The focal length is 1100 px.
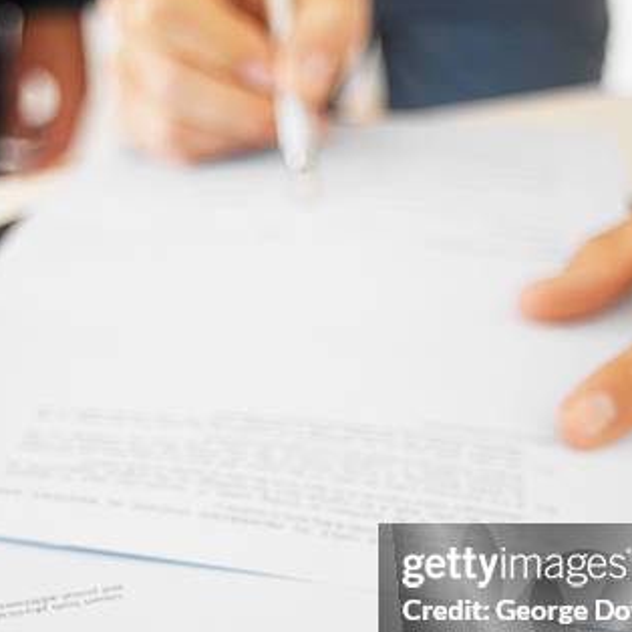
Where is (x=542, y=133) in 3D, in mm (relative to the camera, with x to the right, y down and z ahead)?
(150, -120, 746)

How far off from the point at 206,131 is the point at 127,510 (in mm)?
361

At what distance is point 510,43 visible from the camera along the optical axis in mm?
1160

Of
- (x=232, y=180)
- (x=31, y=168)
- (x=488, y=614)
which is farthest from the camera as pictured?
(x=31, y=168)

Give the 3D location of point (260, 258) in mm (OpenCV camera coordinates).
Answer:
(-30, -31, 593)

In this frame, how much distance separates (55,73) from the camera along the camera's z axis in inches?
54.0

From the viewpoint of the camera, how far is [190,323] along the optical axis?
0.53m

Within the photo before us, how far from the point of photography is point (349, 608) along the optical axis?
1.22ft

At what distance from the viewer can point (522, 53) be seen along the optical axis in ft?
3.81

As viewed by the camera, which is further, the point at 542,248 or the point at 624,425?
the point at 542,248

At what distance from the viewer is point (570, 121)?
2.75 feet

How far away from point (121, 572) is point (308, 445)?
0.09 m

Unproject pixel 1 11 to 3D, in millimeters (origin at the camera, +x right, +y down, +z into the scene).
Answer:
(-404, -390, 1418)

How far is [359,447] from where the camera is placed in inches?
17.3

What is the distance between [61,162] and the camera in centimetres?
143

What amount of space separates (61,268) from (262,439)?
19 cm

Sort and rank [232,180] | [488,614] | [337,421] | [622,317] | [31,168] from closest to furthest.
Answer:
1. [488,614]
2. [337,421]
3. [622,317]
4. [232,180]
5. [31,168]

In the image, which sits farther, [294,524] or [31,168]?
[31,168]

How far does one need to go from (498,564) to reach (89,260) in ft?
0.98

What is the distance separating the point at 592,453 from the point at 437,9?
0.80m

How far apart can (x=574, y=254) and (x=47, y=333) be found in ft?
0.86

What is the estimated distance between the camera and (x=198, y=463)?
1.41 feet

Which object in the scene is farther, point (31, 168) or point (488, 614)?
point (31, 168)
